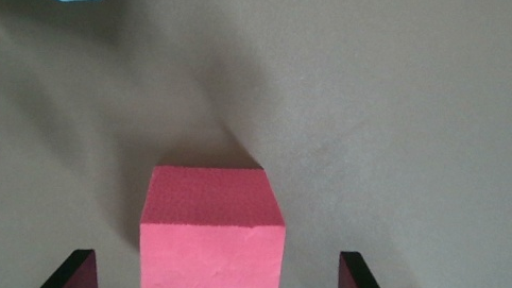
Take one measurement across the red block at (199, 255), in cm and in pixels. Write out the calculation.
Physical size ~ 5.3 cm
Edge pixels: (140, 255), (283, 255)
Apparent size = 283 - 140 = 143 px
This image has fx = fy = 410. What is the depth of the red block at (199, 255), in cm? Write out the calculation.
Distance = focal length * physical size / apparent size = 410 * 5.3 / 143 = 15.2 cm
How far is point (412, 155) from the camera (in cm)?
22.9
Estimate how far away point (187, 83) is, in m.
0.20
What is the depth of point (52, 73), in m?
0.20
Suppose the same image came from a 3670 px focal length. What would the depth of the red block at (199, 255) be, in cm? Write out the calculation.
Distance = focal length * physical size / apparent size = 3670 * 5.3 / 143 = 136.0 cm
